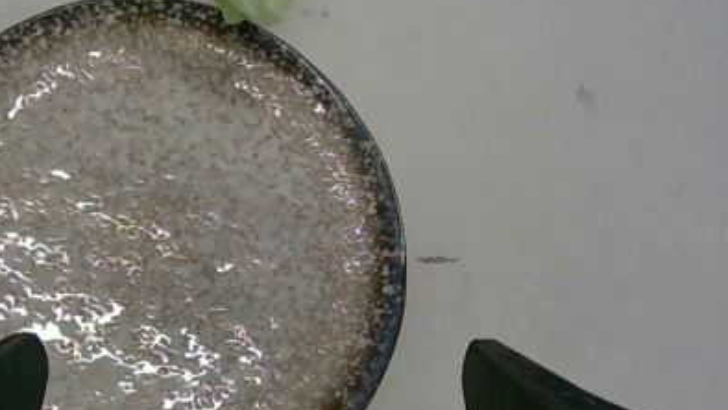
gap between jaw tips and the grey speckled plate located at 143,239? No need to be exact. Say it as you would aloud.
twenty-five centimetres

